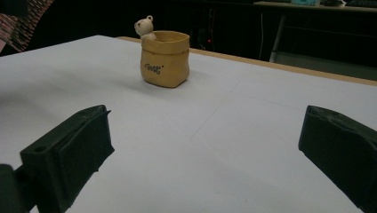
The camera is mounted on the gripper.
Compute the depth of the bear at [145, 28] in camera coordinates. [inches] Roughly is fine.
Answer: The bear at [145, 28] sits about 11in away.
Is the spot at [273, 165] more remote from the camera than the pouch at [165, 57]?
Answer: no
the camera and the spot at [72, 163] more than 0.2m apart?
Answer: no
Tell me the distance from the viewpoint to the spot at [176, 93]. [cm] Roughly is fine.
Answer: About 31cm from the camera.
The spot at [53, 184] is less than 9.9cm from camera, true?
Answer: yes
